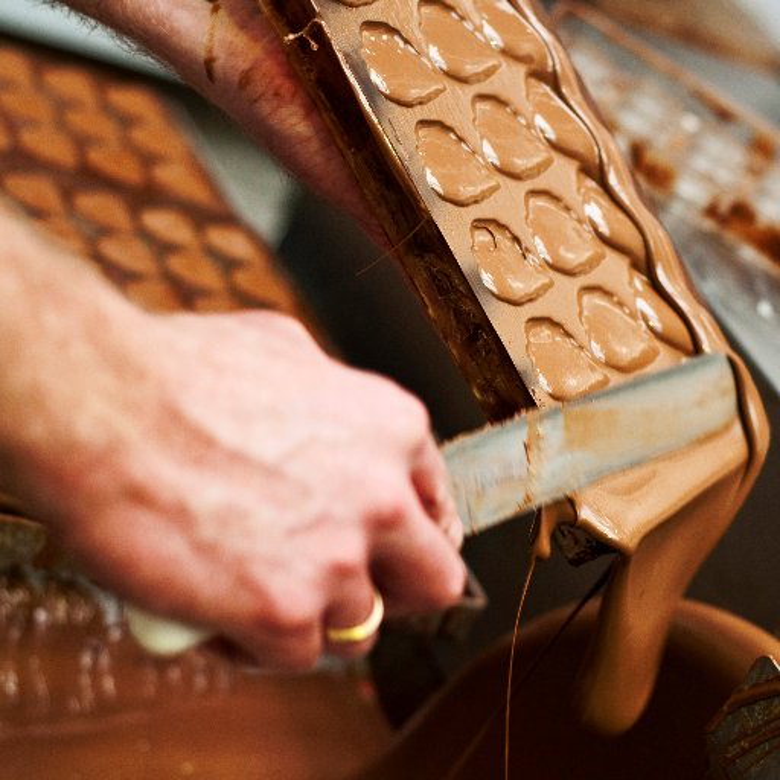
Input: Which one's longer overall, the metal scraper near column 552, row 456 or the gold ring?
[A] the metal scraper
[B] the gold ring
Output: A
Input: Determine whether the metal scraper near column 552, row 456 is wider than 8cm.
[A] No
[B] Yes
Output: A
